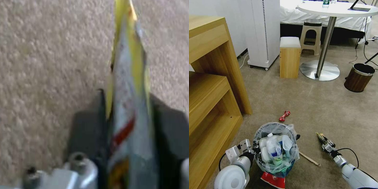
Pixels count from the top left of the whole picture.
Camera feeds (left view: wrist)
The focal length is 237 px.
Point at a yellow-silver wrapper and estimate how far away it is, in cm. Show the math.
Position in the image: (127, 62)
Edge pixels: (107, 130), (154, 129)
Apparent span = sqrt((154 - 107)**2 + (130 - 129)**2) = 47 px
Real span ~ 2.2 cm
Depth = focal length * real span / apparent span = 237 * 2.2 / 47 = 11.1 cm
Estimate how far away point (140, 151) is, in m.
0.10
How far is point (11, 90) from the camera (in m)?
0.12
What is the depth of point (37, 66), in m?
0.14
